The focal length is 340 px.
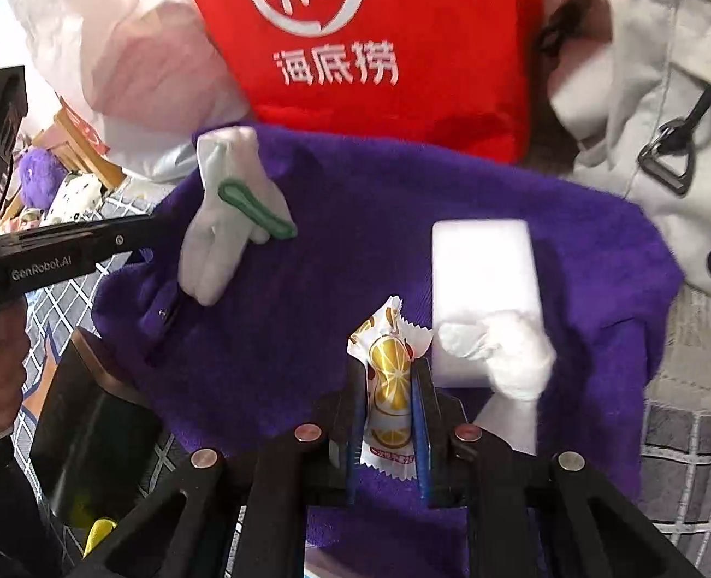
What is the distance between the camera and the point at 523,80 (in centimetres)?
14.0

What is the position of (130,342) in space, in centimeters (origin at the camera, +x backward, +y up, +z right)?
(-20.0, -3.8, -16.2)

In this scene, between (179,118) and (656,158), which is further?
(179,118)

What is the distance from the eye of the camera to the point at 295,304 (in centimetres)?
19.9

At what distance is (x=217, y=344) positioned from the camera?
199 millimetres

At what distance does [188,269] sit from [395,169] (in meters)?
0.15

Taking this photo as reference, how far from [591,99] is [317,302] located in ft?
0.65

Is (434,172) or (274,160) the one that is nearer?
(434,172)

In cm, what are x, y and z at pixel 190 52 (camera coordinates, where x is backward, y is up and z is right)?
(-22.5, 21.3, -15.8)

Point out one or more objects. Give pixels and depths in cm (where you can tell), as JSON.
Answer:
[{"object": "grey Nike bag", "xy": [709, 129]}, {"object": "orange-print candy packet", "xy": [388, 381], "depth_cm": 10.7}, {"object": "dark box", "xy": [92, 419]}, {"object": "crumpled white wad", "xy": [518, 353], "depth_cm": 10.8}, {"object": "white foam block", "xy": [483, 271], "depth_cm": 14.6}]

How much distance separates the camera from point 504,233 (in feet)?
0.50

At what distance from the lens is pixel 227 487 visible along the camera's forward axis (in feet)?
0.21

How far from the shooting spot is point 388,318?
0.12 metres

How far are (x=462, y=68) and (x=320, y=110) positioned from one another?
4.44 inches

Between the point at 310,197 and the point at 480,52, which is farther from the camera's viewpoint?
the point at 310,197

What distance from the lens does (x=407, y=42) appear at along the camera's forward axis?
0.460 feet

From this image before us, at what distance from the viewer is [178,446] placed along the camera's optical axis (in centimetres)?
17.7

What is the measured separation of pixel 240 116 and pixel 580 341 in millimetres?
328
